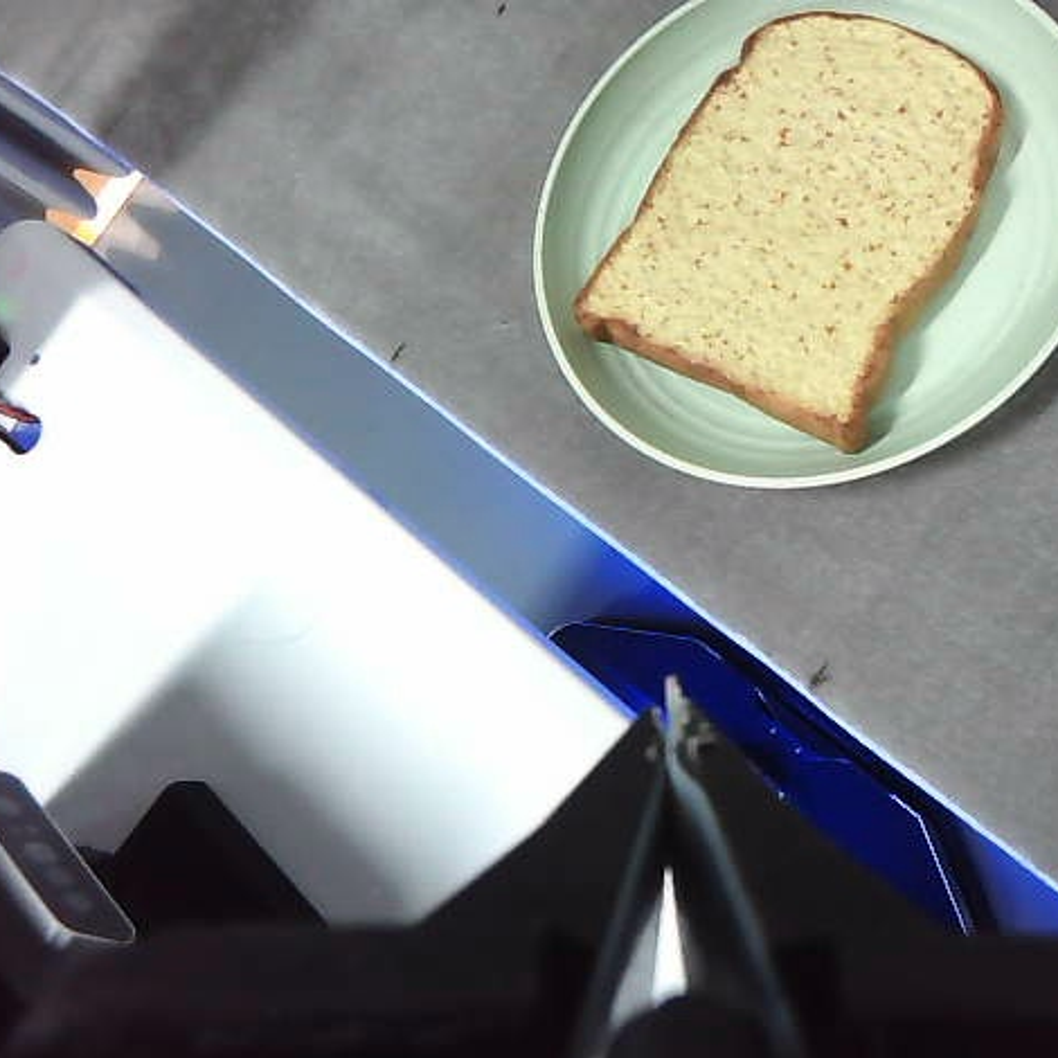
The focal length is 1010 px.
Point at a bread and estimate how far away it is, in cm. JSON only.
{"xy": [802, 212], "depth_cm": 35.3}
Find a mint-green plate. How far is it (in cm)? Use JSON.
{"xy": [1038, 273], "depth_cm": 33.8}
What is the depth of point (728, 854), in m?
0.092
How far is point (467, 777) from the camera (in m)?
0.366
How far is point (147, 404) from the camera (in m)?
0.451
